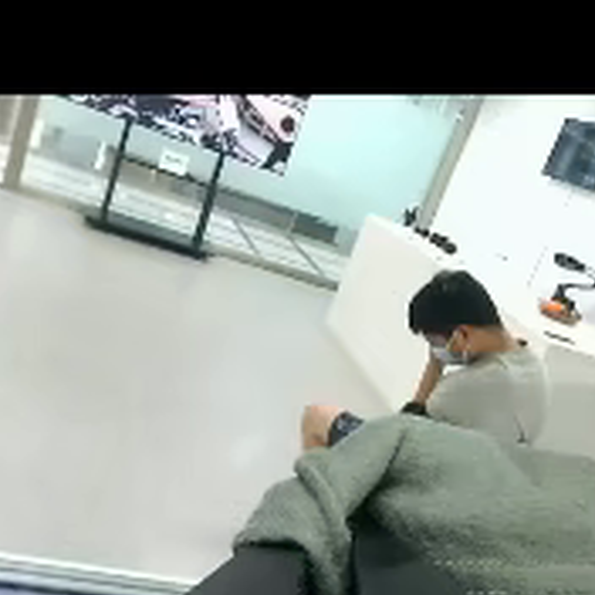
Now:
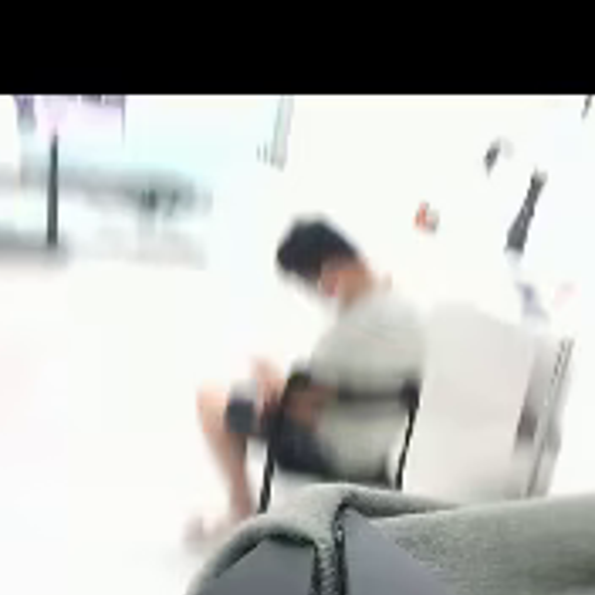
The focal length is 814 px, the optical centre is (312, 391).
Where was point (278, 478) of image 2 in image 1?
hidden
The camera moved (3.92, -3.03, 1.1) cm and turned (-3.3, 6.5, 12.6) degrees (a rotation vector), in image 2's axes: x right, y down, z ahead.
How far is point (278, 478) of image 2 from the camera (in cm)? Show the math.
In image 1: hidden, so can't triangulate
Depth ≈ 168.4 cm
